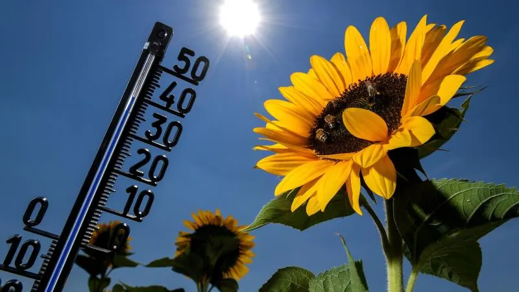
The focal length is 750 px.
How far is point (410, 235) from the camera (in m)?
0.44
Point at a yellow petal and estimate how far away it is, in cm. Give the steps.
Location: (441, 50)
Edges: (422, 83), (462, 20)
Apparent span = √((462 − 422)² + (83 − 20)²) = 75 px
True span ≈ 4.8 cm
Distance = focal length × true span ÷ apparent span = 750 × 4.8 ÷ 75 = 48.0 cm
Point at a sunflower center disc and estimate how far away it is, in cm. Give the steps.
Location: (360, 97)
Edges: (309, 148), (407, 78)
Apparent span = √((407 − 309)² + (148 − 78)²) = 120 px
True span ≈ 8.4 cm
Distance = focal length × true span ÷ apparent span = 750 × 8.4 ÷ 120 = 52.5 cm
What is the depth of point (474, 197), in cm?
42.6
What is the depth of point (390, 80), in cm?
53.1
